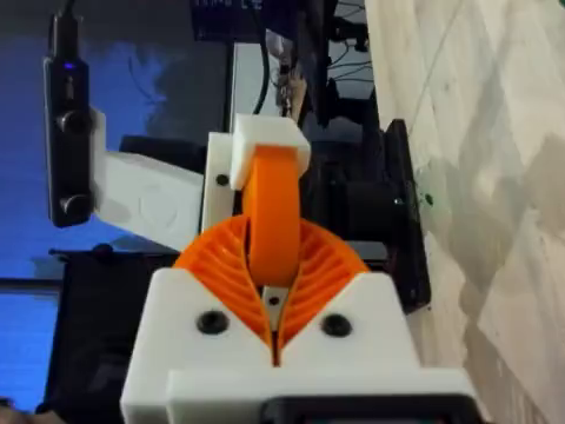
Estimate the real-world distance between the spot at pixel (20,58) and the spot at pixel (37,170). approx 0.80 meters
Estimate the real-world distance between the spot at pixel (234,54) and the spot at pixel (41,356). approx 2.10 meters
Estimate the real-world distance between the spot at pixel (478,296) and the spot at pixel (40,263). approx 2.38 meters
